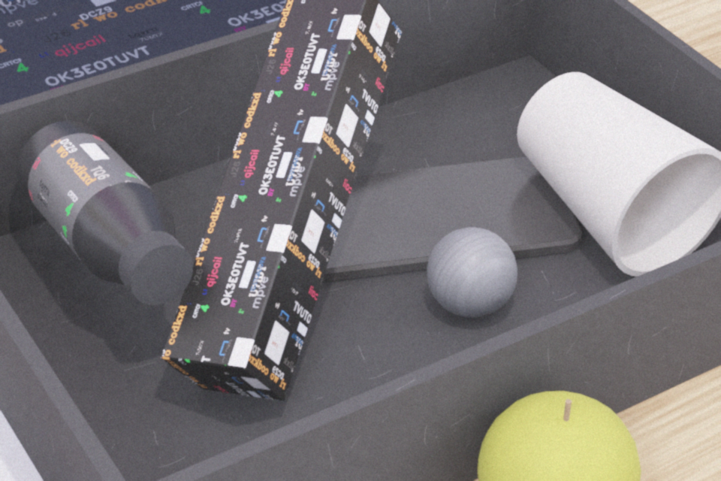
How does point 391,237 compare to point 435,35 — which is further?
point 435,35

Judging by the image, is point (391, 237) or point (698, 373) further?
point (391, 237)

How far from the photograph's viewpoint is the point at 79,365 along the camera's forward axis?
0.751m

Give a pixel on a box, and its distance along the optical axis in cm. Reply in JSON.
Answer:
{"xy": [283, 198], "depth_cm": 72.2}

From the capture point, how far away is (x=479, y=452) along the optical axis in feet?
2.281

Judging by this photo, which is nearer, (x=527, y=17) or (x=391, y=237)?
(x=391, y=237)

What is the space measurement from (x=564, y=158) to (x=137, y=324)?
0.728 ft

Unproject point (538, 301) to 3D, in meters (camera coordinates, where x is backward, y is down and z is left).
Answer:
(-0.790, 0.029, -0.086)

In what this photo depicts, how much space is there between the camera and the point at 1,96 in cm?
244.8

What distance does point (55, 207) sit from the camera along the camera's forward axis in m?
0.746

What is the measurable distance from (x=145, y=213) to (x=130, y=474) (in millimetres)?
114

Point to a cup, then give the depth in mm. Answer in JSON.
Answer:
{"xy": [613, 166], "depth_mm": 773}

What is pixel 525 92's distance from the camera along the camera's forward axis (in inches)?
36.42

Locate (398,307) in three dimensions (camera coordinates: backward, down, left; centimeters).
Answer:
(-78.5, 3.2, -1.8)

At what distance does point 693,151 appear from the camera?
0.765 metres

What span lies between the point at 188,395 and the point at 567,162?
21.7 centimetres

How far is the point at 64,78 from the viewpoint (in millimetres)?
2487

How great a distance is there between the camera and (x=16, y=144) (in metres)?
0.793

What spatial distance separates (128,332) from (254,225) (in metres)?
0.092
